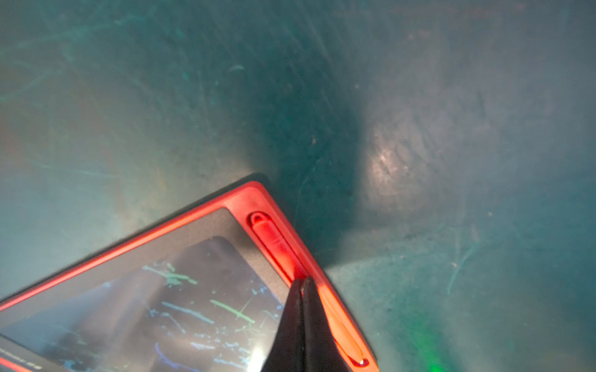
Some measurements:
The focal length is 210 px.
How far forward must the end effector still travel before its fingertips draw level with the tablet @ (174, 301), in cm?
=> 0.5 centimetres
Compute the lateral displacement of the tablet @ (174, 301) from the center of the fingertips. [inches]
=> 2.5 inches to the left
